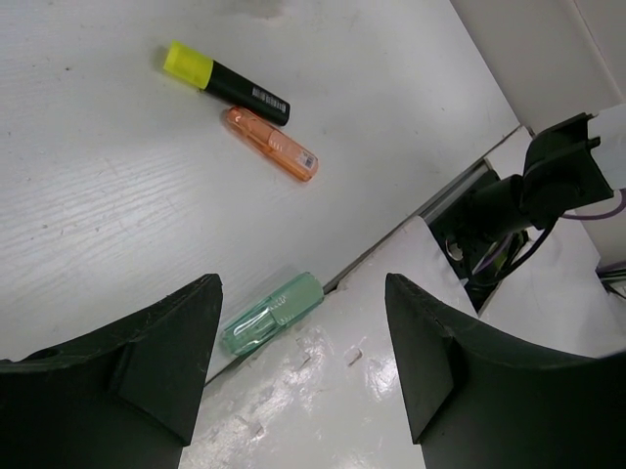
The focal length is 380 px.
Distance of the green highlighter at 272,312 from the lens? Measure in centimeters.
26.2 cm.

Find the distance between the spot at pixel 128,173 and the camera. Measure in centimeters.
24.4 cm.

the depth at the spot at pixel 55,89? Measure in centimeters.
23.3 cm.

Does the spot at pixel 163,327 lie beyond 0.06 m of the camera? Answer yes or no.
Yes.

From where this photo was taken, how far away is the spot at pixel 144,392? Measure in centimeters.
8.4 cm.

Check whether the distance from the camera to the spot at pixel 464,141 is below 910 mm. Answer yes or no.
Yes.

